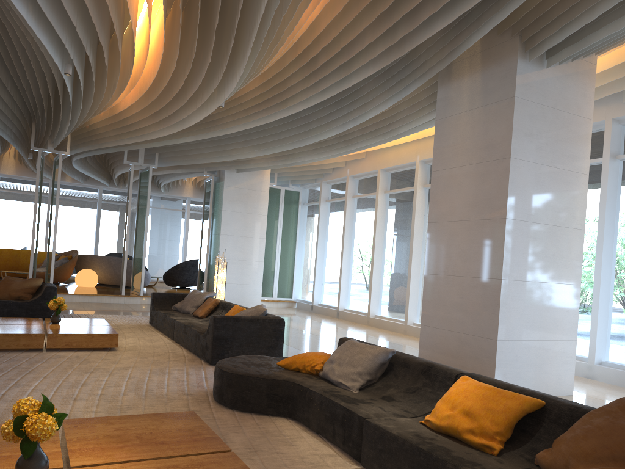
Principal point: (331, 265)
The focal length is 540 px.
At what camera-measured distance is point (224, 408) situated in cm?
449

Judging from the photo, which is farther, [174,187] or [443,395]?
[174,187]

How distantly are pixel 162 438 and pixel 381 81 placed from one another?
5.67 meters

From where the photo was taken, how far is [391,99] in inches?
290

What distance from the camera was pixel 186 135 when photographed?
418 inches

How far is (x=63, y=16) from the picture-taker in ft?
20.0

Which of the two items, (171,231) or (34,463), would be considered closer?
(34,463)

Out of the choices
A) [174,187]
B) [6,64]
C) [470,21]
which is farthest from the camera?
[174,187]

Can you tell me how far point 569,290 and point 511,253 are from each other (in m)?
1.00

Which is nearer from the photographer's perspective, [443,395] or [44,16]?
[443,395]

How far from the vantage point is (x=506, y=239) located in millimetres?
5545

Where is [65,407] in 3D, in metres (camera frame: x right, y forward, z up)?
(-2.06, 4.19, -1.10)

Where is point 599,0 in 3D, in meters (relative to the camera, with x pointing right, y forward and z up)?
(2.24, 4.51, 2.21)

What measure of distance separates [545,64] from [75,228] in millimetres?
17657

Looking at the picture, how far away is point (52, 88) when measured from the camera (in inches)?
351

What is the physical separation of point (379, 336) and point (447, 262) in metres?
4.21

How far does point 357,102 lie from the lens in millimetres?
8131

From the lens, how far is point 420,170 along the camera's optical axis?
1085cm

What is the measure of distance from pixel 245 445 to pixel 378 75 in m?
5.45

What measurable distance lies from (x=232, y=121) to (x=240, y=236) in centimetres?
501

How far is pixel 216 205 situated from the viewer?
14339mm

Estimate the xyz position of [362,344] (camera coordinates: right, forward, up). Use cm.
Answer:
(26, 446, -65)

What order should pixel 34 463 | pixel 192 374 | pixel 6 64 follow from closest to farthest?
pixel 34 463
pixel 192 374
pixel 6 64
